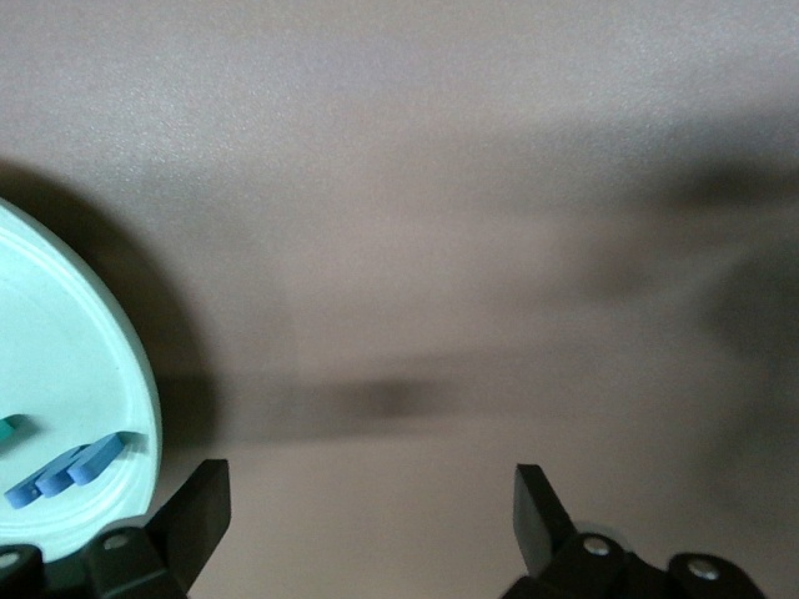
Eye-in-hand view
What would it take, sideways and vertically, for the arm to point at the mint plate near (89, 373)? Tell me briefly. Jog 12.7 cm to the left and 2.8 cm up.
The blue letter near (70, 464) sideways from the fingers: how far? Tell me briefly. Close to 12.6 cm to the left.
I want to know how far the mint plate near (89, 373) is from the camera. Tell me briefly. I'd estimate 20.9 cm.
Say the depth of the blue letter near (70, 464). Tell me briefly. 19.7 cm or so.
